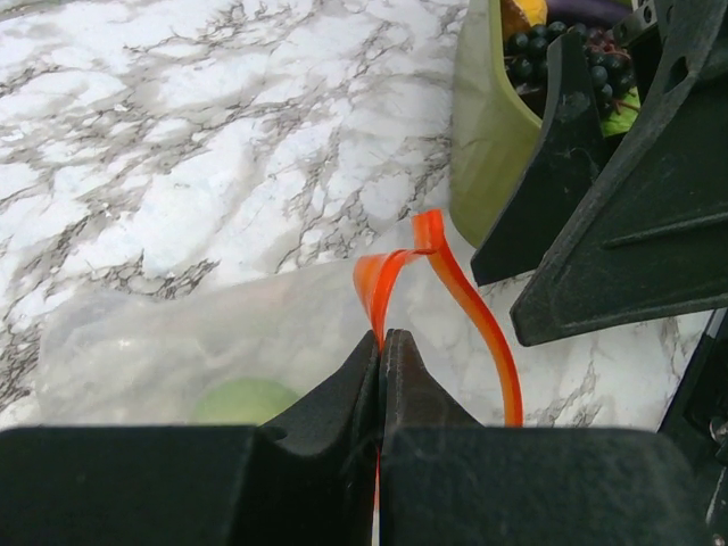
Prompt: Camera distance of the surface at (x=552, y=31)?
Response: 44.4 cm

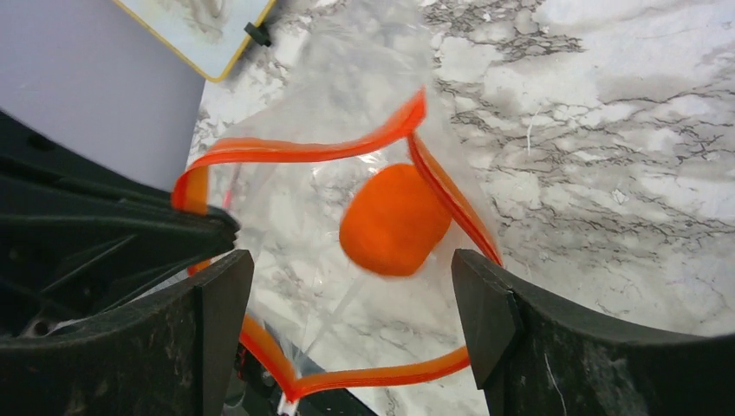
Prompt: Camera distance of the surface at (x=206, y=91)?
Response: 61.2 cm

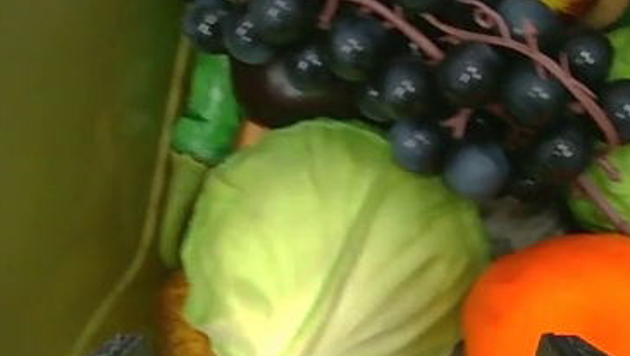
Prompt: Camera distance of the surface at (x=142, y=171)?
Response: 28.2 cm

